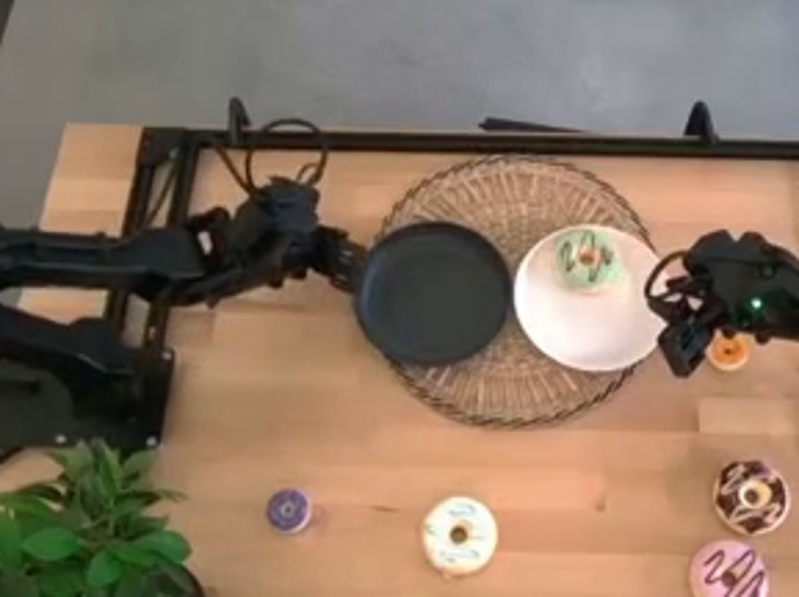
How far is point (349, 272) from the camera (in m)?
0.972
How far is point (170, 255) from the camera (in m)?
0.843
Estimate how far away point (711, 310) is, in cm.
90.9
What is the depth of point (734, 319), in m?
0.889
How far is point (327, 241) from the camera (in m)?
0.995
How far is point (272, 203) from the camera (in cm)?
87.4
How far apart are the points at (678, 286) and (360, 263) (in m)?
0.357
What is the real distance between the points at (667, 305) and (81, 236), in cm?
58.7
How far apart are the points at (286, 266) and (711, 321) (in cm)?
45.9
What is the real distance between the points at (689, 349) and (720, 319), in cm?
4.9
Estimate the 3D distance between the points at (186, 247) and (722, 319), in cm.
54.1
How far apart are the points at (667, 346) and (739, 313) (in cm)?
7.9
